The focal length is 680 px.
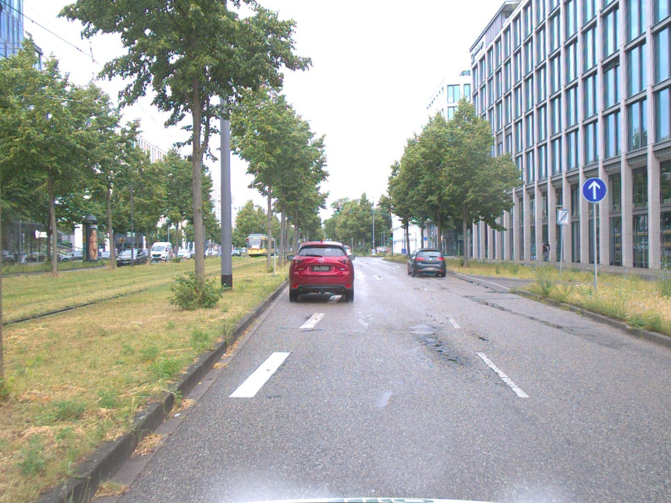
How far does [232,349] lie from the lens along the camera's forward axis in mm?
10056

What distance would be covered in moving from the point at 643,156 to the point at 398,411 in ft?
137

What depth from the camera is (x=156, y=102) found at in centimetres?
1680

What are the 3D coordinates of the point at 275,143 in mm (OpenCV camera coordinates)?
(-2999, -5129, 33920)

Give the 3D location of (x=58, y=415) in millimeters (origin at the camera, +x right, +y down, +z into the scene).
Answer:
(-2137, 1211, 5273)

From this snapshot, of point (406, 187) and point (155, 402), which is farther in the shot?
point (406, 187)

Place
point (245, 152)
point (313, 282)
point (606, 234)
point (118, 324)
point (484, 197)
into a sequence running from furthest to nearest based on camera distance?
point (606, 234) → point (484, 197) → point (245, 152) → point (313, 282) → point (118, 324)

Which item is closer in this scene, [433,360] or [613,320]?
[433,360]

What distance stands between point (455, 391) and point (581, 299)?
415 inches

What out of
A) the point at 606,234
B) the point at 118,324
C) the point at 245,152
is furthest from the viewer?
the point at 606,234

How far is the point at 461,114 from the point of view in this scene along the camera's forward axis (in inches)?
1771

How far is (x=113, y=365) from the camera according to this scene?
7.67 metres

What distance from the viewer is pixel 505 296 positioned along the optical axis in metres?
21.5

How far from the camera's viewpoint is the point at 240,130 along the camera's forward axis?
1362 inches

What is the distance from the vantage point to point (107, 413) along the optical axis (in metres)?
5.37

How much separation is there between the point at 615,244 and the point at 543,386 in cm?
4836

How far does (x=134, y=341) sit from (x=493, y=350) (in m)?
5.22

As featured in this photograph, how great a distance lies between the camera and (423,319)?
14.5 metres

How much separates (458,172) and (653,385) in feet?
119

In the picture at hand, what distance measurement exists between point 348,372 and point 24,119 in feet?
92.2

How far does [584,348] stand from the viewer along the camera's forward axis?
1029 cm

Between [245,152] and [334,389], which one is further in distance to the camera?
[245,152]

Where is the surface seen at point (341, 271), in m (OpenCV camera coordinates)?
(0.17, 0.51, 18.13)
